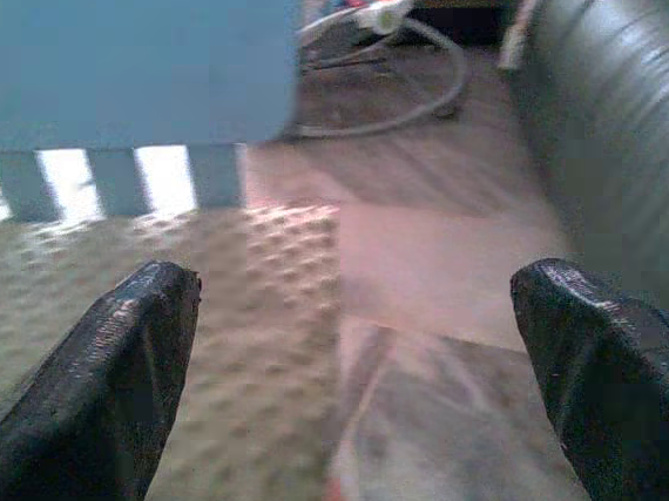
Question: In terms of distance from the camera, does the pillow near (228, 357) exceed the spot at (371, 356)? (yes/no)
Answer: no

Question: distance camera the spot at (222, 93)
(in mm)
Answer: 347 mm.

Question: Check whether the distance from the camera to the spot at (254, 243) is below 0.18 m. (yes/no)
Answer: no

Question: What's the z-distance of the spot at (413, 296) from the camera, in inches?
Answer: Roughly 34.4 in.

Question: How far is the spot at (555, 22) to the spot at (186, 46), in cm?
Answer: Just about 77.8 cm.

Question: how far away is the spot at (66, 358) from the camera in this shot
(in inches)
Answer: 2.5 in from the camera.

